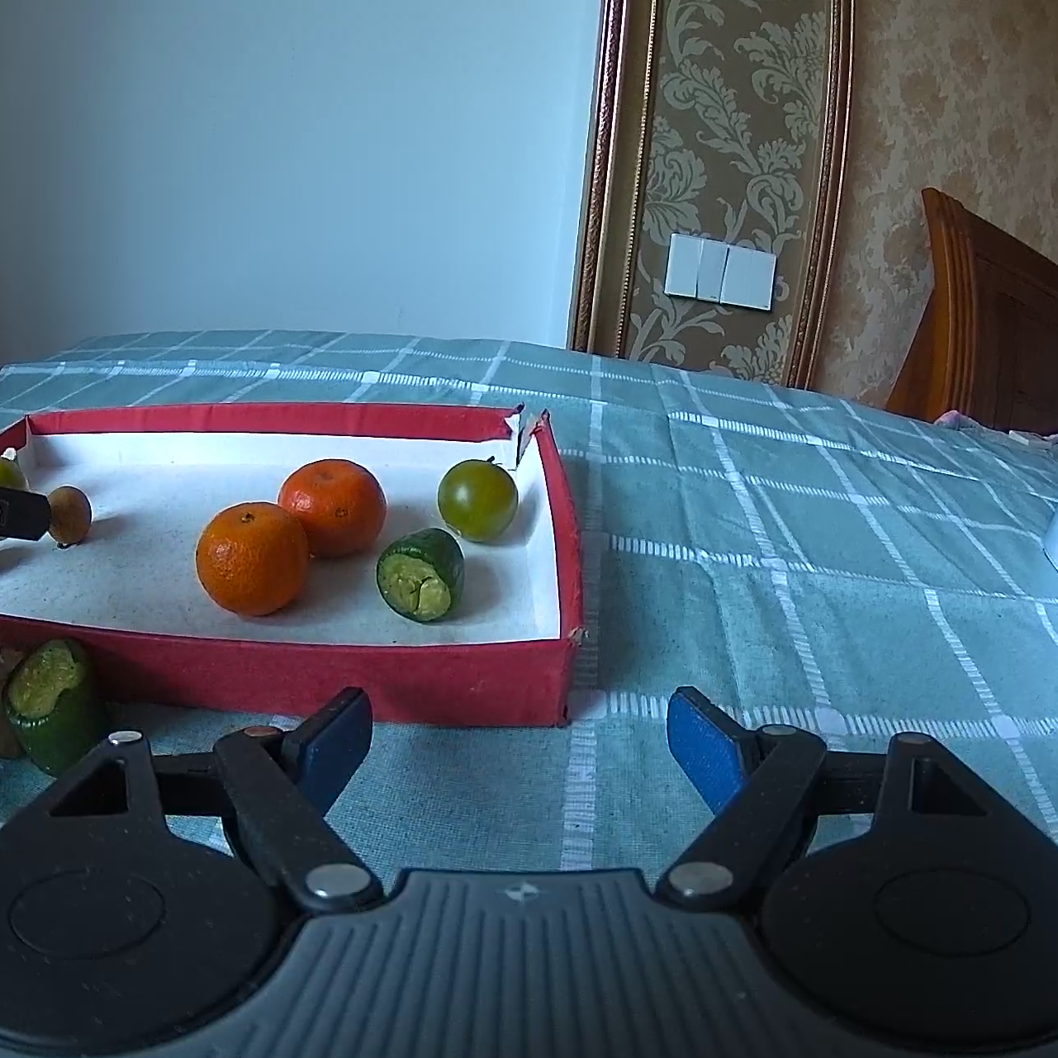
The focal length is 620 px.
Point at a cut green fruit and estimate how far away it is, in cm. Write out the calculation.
Pixel: (419, 571)
Opposite edges: (420, 530), (420, 622)
Size in pixels = 622 - 530 = 92 px
Actual size ~ 3.3 cm
Depth = focal length * actual size / size in pixels = 620 * 3.3 / 92 = 22.2 cm
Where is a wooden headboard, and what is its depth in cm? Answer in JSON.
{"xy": [1015, 344], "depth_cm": 85.2}
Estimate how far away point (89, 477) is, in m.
0.288
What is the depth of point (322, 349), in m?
0.565
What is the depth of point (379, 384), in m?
0.467
